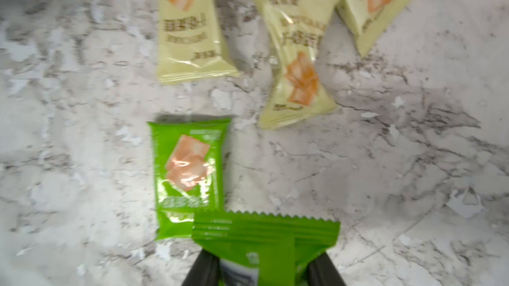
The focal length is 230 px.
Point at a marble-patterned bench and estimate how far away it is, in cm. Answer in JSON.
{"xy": [30, 131], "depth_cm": 16.0}
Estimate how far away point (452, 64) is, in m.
0.16
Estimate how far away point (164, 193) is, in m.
0.15
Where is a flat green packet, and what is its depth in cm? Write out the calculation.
Location: (190, 174)
Edge pixels: (154, 181), (222, 177)
Span in pixels = √((222 - 154)² + (181 - 177)²) = 68 px
Physical span ≈ 4.3 cm
Depth = focal length × physical span / span in pixels = 230 × 4.3 / 68 = 14.5 cm
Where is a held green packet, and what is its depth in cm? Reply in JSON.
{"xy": [263, 236], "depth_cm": 7.1}
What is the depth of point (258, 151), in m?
0.16
